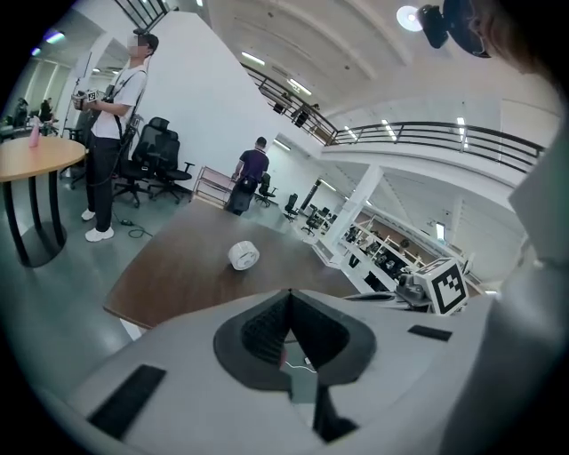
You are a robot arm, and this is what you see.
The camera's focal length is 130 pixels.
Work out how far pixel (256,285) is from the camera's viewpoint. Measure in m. 0.501 meters
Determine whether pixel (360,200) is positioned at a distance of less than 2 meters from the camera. no
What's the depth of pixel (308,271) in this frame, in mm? 819 millimeters
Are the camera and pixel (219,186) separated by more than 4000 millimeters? no
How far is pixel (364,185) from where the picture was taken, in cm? 262.9 centimeters
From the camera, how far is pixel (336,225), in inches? 114.8 inches
